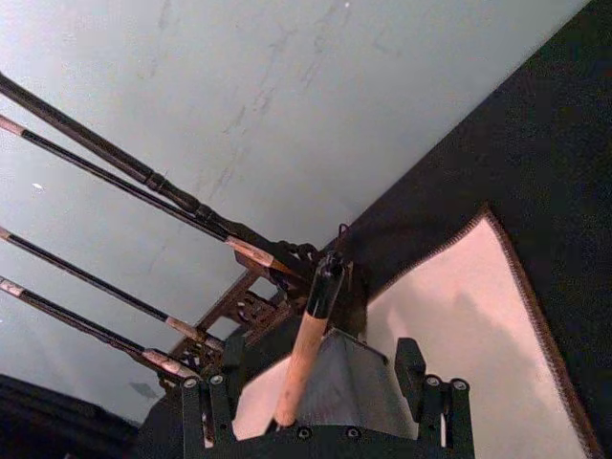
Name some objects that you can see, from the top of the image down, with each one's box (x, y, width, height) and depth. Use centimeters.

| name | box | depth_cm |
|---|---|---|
| white cloth mat | [234, 212, 354, 247] | 23.5 |
| wooden handle brush | [268, 251, 77, 180] | 18.6 |
| calligraphy brush | [0, 276, 199, 103] | 41.9 |
| gray container | [297, 329, 114, 108] | 22.0 |

